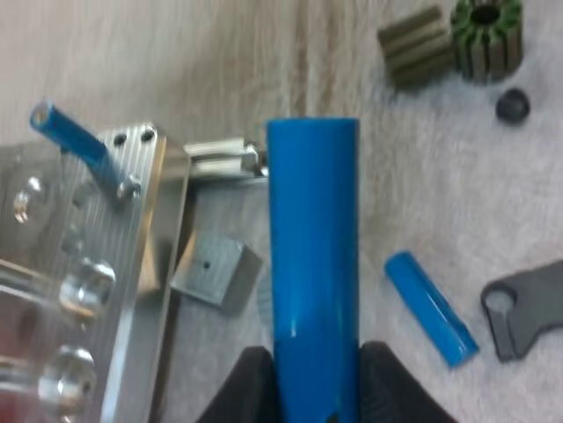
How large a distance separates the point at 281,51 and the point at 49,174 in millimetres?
189

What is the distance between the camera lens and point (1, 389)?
31.7 centimetres

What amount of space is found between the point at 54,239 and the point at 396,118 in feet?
0.767

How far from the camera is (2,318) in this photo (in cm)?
33.8

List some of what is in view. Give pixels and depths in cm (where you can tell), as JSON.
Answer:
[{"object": "metal fixture", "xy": [80, 292], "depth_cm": 32.5}, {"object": "ribbed ring", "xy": [486, 36]}, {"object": "dark flat bracket", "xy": [528, 304], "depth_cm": 26.8}, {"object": "small black knob", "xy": [512, 106], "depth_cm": 30.8}, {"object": "dark ribbed block", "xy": [413, 45], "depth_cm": 33.2}, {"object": "small grey block", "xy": [215, 272], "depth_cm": 32.5}]

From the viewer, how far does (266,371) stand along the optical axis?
9.1 cm

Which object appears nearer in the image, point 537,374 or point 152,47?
point 537,374

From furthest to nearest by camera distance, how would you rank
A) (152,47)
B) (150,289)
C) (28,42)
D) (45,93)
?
(28,42) > (45,93) > (152,47) > (150,289)

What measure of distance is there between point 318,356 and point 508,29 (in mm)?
270

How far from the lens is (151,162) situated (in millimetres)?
338

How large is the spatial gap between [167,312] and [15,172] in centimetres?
15.9

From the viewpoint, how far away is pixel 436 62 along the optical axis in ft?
1.080

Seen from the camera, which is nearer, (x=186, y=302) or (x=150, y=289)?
(x=150, y=289)

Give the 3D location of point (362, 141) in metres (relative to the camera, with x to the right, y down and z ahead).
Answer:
(0.046, -0.052, 0.352)

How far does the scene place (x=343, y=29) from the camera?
1.285 feet

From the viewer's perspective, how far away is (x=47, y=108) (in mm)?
322

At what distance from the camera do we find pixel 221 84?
1.374 ft

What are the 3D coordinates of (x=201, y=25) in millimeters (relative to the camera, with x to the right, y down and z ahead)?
(-76, -163, 450)
